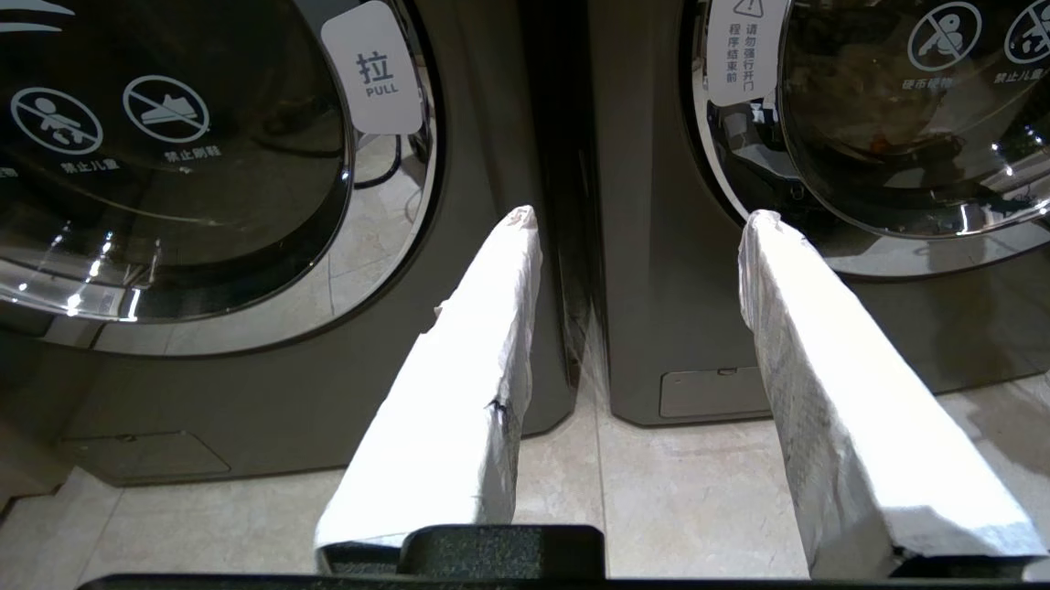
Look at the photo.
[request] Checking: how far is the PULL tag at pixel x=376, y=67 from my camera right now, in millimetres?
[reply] 419 millimetres
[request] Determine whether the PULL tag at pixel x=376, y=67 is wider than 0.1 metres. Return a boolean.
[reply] False
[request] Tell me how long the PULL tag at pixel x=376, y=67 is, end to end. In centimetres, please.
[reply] 9.4 centimetres
